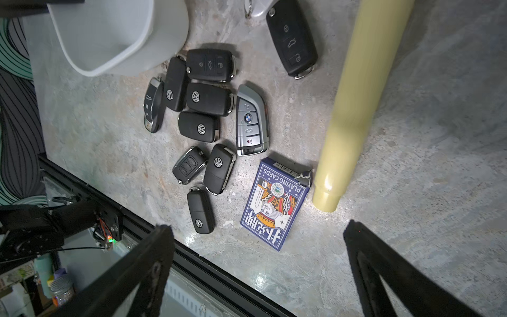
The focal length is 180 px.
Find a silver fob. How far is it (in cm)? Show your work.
Pixel: (252, 126)
Edge pixels: (236, 120), (268, 120)
Span in pixels = 268 − 236 = 32 px
Actual span ≈ 3.9 cm
Depth = focal length × actual span / span in pixels = 180 × 3.9 / 32 = 21.9 cm
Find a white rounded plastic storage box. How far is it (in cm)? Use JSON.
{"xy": [104, 30], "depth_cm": 26.7}
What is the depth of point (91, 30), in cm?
25.5
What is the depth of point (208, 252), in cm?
27.7
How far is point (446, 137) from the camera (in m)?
0.15
